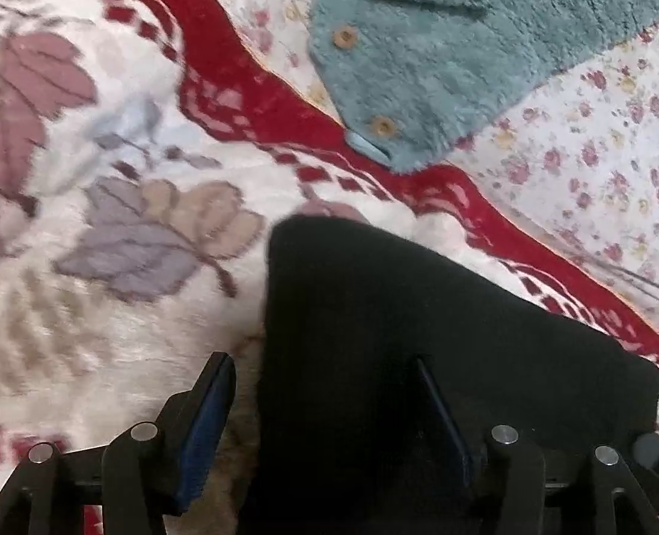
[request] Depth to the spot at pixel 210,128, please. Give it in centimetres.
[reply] 31.7
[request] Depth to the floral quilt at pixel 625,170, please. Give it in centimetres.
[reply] 36.8
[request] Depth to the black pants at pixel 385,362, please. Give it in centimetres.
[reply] 11.6
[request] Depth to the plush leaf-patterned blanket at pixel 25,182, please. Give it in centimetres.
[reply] 17.7
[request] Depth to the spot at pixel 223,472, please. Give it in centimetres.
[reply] 13.3
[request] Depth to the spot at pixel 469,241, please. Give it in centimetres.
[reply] 30.8
